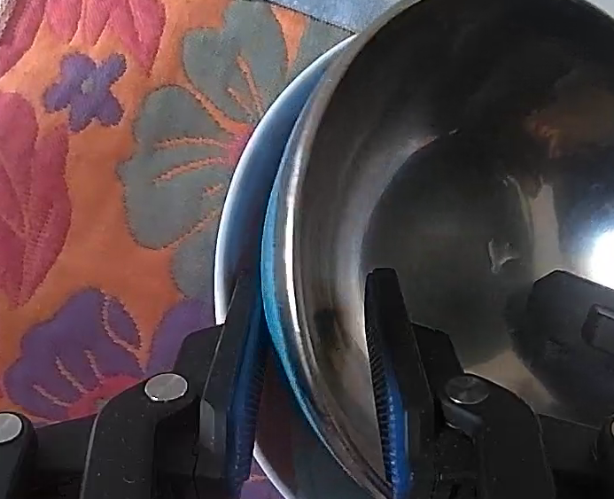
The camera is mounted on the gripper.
The point at (572, 57) sits 11.9 cm from the camera.
The point at (305, 495) sits 11.0 cm from the camera.
The point at (594, 275) sits 13.9 cm from the camera.
The point at (487, 74) sits 13.0 cm from the camera.
The point at (228, 64) sits 17.1 cm from the camera.
The point at (559, 17) sits 11.1 cm from the camera.
The point at (152, 264) is at a depth of 16.4 cm.
